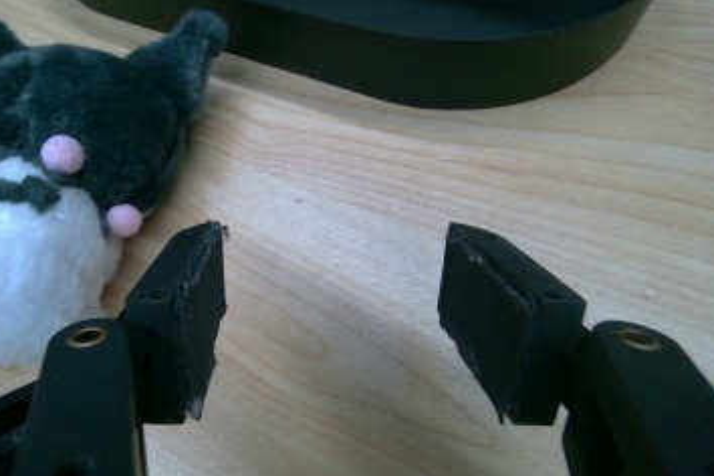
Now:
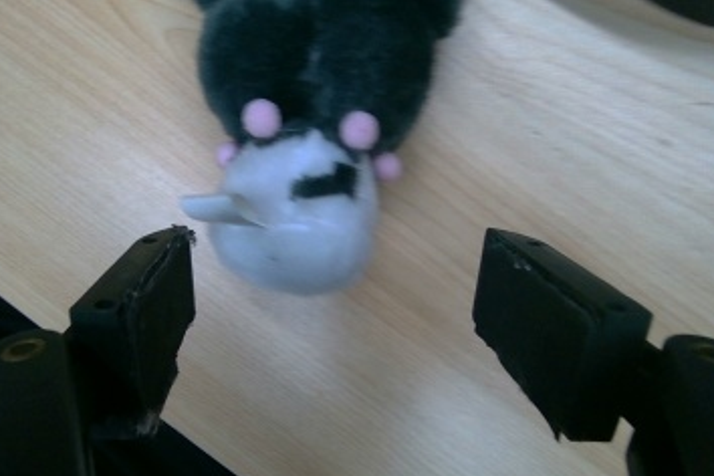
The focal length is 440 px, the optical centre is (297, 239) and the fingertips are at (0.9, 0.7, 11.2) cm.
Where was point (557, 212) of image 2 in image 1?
[333, 269]
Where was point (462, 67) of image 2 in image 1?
[229, 155]
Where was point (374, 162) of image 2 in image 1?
[106, 208]
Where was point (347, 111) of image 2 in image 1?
[51, 136]
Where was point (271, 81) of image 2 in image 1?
out of view
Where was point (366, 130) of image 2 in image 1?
[64, 148]
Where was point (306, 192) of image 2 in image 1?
out of view
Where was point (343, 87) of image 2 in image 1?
[48, 117]
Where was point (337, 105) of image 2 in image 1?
[42, 133]
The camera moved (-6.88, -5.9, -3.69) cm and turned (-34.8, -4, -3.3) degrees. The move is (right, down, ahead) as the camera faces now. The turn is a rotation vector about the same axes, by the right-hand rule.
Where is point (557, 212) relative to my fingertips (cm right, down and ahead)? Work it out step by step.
Match in image 1: (333, 269)
Lens distortion: small
With the camera's turn undone = (333, 269) rotated by (34.8, 4, 3.3) degrees = (380, -22)
Shift in y = -22 - 212 = -234 px
Pixels from centre = -22 - 239 = -261 px
Depth = (focal length × move down - pixels from centre × move ahead) / shift = (440 × (-5.9) - (-261) × (-3.69)) / (-234) = (-2596 - 963.09) / (-234) = -3559.09 / (-234) = 15.2 cm
Right of the camera = (x - centre x) × depth / focal length = (557 - 297) × 15.2 / 440 = 9.0 cm
Down from the camera = (y - centre y) × depth / focal length = (212 - 239) × 15.2 / 440 = -0.9 cm
Offset = (right, down, depth) - fingertips = (9.0, -0.9, 15.2) - (0.9, 0.7, 11.2) = (8.1, -1.6, 4.0) cm
Between the fingers? no
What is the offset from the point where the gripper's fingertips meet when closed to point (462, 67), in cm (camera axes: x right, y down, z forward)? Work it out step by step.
Match in image 1: (229, 155)
Lens distortion: small
With the camera's turn undone = (229, 155) rotated by (34.8, 4, 3.3) degrees = (257, -212)
Shift in y = -212 - 67 = -279 px
Pixels from centre = -212 - 239 = -451 px
Depth = (focal length × move down - pixels from centre × move ahead) / shift = (440 × (-5.9) - (-451) × (-3.69)) / (-279) = (-2596 - 1664.19) / (-279) = -4260.19 / (-279) = 15.3 cm
Right of the camera = (x - centre x) × depth / focal length = (462 - 297) × 15.3 / 440 = 5.7 cm
Down from the camera = (y - centre y) × depth / focal length = (67 - 239) × 15.3 / 440 = -6.0 cm
Offset = (right, down, depth) - fingertips = (5.7, -6.0, 15.3) - (0.9, 0.7, 11.2) = (4.8, -6.7, 4.1) cm
Between the fingers? no
